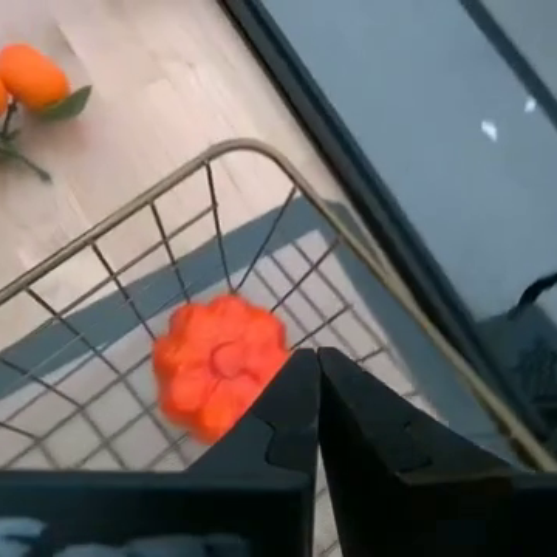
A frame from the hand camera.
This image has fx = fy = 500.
- What's the orange-red fruit at (34, 78)'s width?
- About 0.030 m.
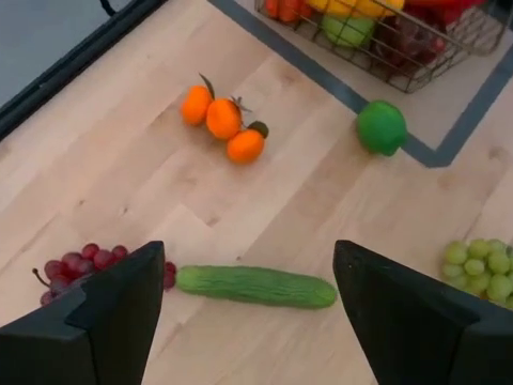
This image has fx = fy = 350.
- What's the fruit at (382, 126)'s width?
- About 0.062 m.
